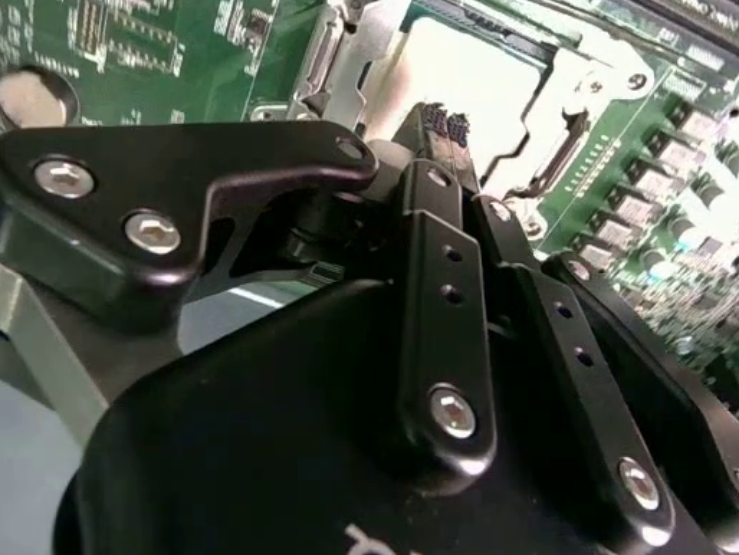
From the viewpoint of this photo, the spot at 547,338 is 93 millimetres away.
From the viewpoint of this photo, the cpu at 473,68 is 153 millimetres away.
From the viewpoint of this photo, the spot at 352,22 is 151 millimetres away.
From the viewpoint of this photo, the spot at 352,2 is 148 millimetres away.
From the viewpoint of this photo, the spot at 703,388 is 109 millimetres away.
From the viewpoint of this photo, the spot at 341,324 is 84 millimetres away.
